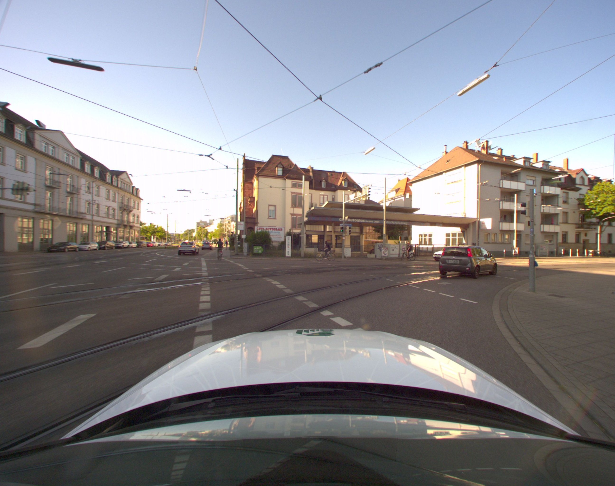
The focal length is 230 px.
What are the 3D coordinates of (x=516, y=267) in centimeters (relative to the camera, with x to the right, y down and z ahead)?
(1377, 172, 1549)

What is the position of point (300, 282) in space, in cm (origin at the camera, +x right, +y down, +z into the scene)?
(-42, 149, 844)

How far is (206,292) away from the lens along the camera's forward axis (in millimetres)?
6694

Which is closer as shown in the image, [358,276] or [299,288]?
[299,288]

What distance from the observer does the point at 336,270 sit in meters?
12.8

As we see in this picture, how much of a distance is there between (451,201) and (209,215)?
54.3 m

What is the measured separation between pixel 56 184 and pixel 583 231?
275ft

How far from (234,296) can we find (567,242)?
5172cm

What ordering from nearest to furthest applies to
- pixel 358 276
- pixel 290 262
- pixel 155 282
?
1. pixel 155 282
2. pixel 358 276
3. pixel 290 262

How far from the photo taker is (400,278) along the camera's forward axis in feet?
32.9

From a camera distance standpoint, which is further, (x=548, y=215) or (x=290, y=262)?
(x=548, y=215)

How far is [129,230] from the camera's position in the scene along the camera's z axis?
60177 millimetres

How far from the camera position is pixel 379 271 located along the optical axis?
40.2 feet

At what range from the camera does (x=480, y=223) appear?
30.1 m

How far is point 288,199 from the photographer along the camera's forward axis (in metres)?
42.0

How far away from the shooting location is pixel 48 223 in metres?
33.8

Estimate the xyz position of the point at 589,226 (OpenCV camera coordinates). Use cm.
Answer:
(4597, -247, 3807)

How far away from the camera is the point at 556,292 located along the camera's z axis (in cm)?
769

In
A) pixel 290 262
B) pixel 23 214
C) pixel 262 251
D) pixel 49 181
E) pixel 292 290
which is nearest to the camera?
pixel 292 290

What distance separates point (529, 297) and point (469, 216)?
2904cm

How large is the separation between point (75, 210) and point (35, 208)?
8.63 metres

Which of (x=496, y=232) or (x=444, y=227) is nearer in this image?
(x=496, y=232)

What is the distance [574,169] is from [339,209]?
44887 millimetres
